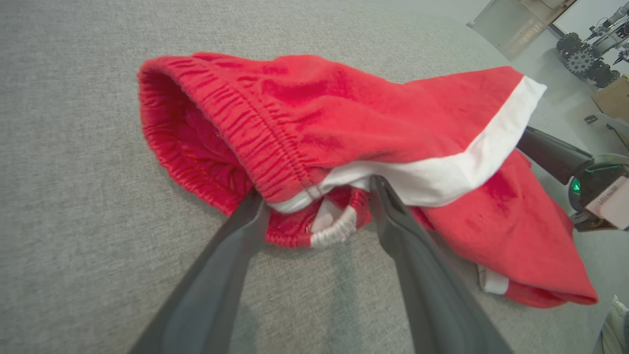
Point [81, 297] vs point [467, 48]: is the first one nearer the camera? Yes.
What distance is point [358, 254] from the camera at? Use a full sentence. As far as I can tell, point [358, 254] is 0.128 m from the camera.
What's the z-distance of point [257, 204] from the camera? Use a full sentence. From where the picture was taken, point [257, 204] is about 0.085 m away.
How far from the camera would you say point [341, 315] is? Use a full sentence. The depth at point [341, 315] is 0.112 m.
Work out how far point [177, 78] is from the camera's viewpoint. Use a full sentence. Point [177, 78] lies at roughly 0.081 m from the camera.
How far off is point [61, 267] from whoever took this picture? Use a full sentence. Seen from the camera, point [61, 267] lies at a depth of 0.083 m.
distance from point [358, 254] to point [467, 48]? Use a full sentence. distance from point [358, 254] to point [467, 48] is roughly 0.378 m
